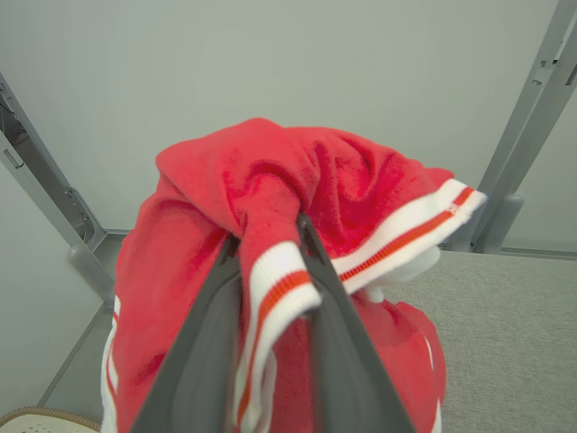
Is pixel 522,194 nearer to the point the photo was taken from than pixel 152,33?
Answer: no
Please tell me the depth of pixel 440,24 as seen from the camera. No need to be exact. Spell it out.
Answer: forty-two centimetres
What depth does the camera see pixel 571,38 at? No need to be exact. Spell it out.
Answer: forty-two centimetres
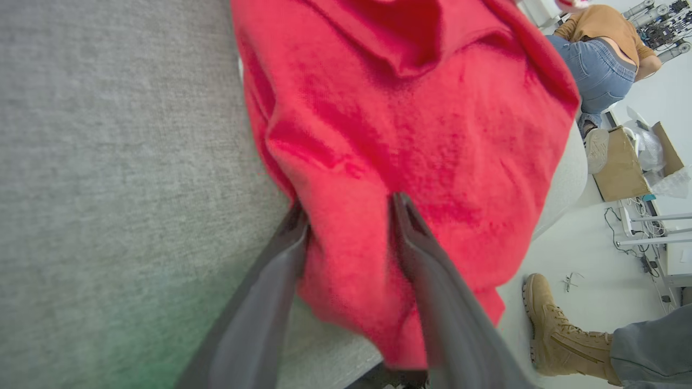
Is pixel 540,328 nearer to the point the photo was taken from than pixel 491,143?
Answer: no
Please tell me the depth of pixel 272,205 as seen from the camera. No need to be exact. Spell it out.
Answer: ten centimetres
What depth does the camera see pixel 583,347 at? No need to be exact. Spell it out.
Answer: fifty-eight centimetres
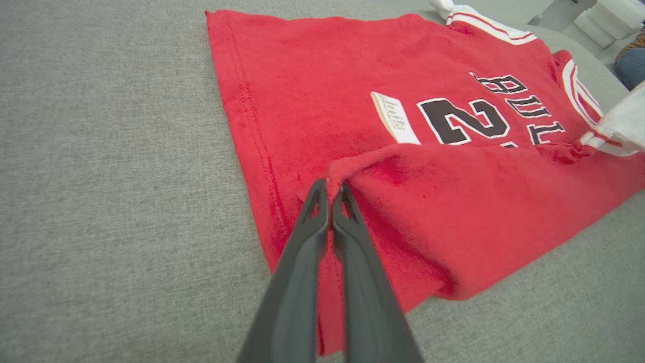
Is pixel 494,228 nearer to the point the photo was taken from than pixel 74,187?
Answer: no
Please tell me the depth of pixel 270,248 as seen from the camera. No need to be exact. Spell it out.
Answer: twelve centimetres
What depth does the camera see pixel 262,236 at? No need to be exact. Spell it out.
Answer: twelve centimetres
